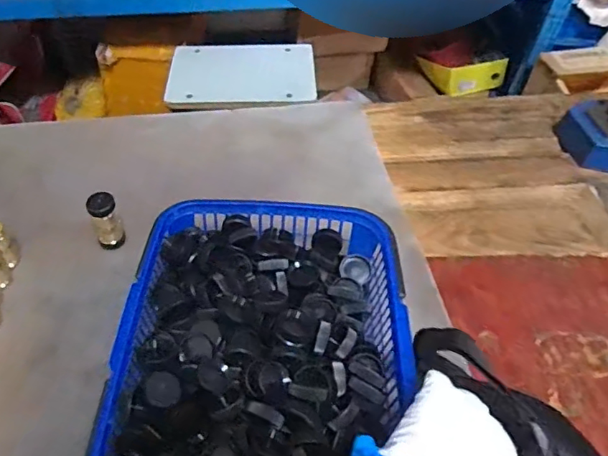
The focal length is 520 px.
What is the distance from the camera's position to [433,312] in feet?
2.016

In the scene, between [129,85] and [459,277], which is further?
[129,85]

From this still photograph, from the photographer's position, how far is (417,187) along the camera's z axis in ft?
2.544

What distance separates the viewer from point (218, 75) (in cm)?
119.7

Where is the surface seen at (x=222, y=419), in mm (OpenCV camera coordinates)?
(-72, 166, 438)

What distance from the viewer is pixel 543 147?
869 mm

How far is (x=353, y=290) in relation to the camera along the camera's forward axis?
566 millimetres

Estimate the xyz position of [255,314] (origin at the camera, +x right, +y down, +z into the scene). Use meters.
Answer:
(-0.051, 0.087, 0.516)

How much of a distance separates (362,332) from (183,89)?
0.796 metres

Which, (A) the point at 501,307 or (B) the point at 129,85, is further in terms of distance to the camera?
(B) the point at 129,85

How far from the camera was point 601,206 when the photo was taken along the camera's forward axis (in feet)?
2.538

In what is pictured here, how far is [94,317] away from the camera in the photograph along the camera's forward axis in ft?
1.810

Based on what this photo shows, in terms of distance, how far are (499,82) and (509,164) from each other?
3.115ft

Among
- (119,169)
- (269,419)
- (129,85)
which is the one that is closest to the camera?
(269,419)

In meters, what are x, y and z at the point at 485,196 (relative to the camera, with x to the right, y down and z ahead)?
(0.244, -0.043, 0.779)

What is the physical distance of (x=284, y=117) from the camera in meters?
0.855

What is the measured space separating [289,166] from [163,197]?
0.656 ft

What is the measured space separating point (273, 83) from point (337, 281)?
731 mm

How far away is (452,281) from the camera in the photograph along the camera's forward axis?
2.143 ft

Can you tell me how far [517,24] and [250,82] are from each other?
2.874ft

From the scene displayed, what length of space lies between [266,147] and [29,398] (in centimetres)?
48.5

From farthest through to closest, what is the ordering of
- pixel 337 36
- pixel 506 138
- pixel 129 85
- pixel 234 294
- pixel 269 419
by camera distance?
pixel 337 36 > pixel 129 85 > pixel 506 138 > pixel 234 294 > pixel 269 419
